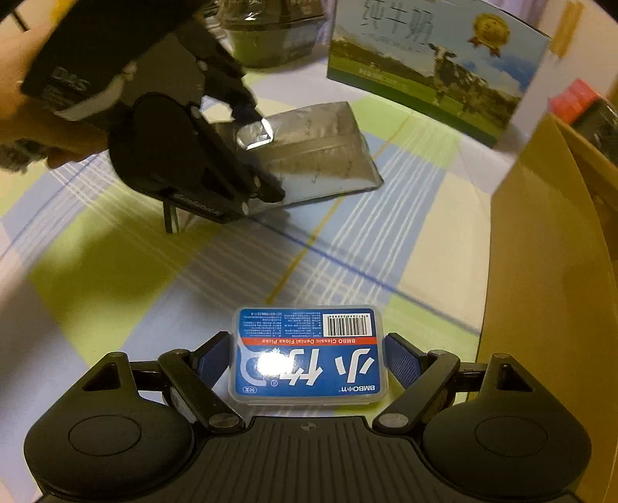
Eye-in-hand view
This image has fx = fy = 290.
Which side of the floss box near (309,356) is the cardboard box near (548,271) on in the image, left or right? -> Right.
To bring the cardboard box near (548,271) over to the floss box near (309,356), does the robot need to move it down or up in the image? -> Down.
